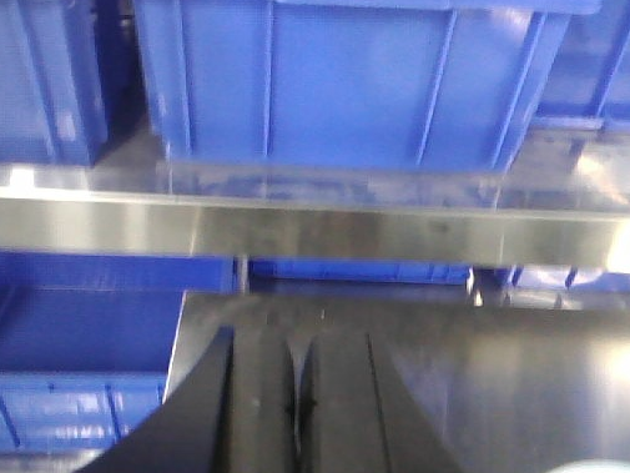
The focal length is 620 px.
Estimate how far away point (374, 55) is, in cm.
42.5
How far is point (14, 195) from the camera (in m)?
0.465
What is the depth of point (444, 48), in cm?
42.4
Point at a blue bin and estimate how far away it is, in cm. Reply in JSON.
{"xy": [13, 58], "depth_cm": 43.2}
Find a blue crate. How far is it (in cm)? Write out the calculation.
Position in the image: (278, 65)
Edges: (144, 68), (549, 68)
Size in the image = 549 - 144 = 405 px
True size ≈ 28.7 cm
Distance from the camera = focal length * true size / size in the image = 620 * 28.7 / 405 = 43.9 cm
